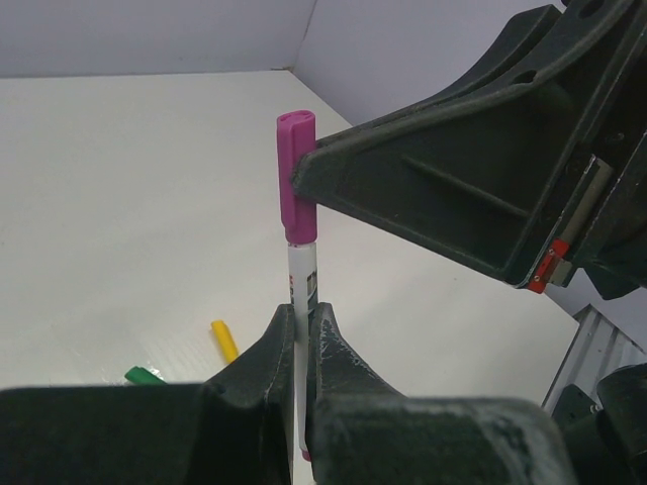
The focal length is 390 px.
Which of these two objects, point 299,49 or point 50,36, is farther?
point 299,49

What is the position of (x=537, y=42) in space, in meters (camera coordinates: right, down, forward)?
(0.075, -0.073, 0.140)

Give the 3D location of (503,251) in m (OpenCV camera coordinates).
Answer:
(0.062, 0.002, 0.138)

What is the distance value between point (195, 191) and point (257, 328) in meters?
0.196

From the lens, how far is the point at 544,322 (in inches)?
21.87

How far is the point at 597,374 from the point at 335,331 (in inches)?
22.04

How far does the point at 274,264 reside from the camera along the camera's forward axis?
440 mm

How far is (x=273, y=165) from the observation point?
0.567m

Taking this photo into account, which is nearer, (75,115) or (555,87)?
(555,87)

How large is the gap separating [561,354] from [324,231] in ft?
1.175

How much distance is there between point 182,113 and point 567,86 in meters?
0.549

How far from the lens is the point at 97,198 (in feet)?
1.343

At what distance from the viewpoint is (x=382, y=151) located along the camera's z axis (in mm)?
122

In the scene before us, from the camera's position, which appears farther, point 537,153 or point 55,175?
point 55,175

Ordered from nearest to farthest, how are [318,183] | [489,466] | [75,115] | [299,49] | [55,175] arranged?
1. [489,466]
2. [318,183]
3. [55,175]
4. [75,115]
5. [299,49]

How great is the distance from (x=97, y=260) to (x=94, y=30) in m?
0.380

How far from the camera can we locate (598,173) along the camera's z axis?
12.5cm

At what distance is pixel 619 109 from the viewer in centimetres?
13.2

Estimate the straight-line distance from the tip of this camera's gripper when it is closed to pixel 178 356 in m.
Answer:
0.227

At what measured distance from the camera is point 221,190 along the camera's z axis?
48.9cm

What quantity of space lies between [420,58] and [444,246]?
0.630 meters

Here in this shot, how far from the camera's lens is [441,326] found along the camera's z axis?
0.472m

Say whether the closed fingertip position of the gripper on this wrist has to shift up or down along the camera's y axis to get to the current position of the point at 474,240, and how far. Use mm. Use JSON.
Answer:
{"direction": "up", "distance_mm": 27}

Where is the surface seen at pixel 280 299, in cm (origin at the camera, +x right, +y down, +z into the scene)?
(-5.0, 5.6, 41.0)

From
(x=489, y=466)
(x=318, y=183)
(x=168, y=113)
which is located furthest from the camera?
(x=168, y=113)

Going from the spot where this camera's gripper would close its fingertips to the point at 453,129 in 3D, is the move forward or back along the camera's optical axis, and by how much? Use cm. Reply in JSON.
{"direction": "back", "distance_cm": 2.3}

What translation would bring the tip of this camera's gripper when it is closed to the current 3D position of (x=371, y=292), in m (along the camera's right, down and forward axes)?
(0.059, 0.030, 0.319)
